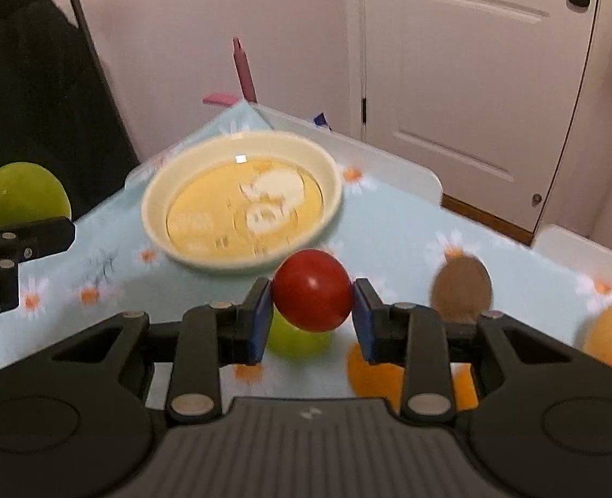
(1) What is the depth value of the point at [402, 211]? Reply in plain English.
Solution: The camera is separated from the point at [402, 211] by 38.8 centimeters.
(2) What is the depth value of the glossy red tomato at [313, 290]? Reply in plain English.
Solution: The camera is separated from the glossy red tomato at [313, 290] by 13.2 centimeters.
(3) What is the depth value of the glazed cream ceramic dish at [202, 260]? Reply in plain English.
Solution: The camera is separated from the glazed cream ceramic dish at [202, 260] by 32.5 centimeters.
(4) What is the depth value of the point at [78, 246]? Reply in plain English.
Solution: The camera is separated from the point at [78, 246] by 38.4 centimeters.
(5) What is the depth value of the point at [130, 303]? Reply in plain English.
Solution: The camera is separated from the point at [130, 303] by 33.9 centimeters.
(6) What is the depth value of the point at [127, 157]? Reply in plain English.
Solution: The camera is separated from the point at [127, 157] by 74.9 centimeters.
